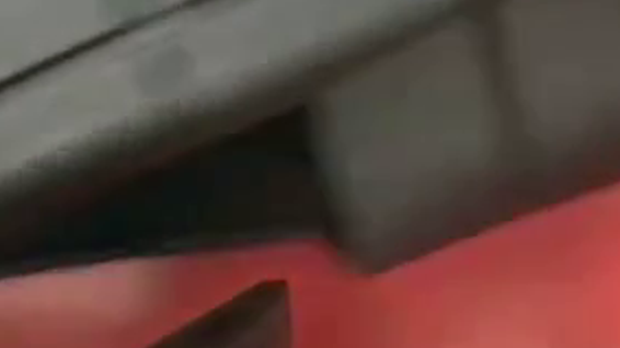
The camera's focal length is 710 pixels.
(1) Let me know the depth of point column 16, row 97.
Solution: 8.0 cm
(2) how much behind point column 132, row 25 is point column 498, row 298
Solution: 6.2 cm
(3) Looking at this photo, what's the depth of point column 272, row 274?
Solution: 14.4 cm
(4) Find the distance between point column 82, row 222 and the camera.
Solution: 13.9 cm
(5) What's the z-distance of point column 548, row 250 from the camera?
Solution: 13.9 cm
(6) What's the depth of point column 377, row 325 in this frame?
Solution: 14.3 cm
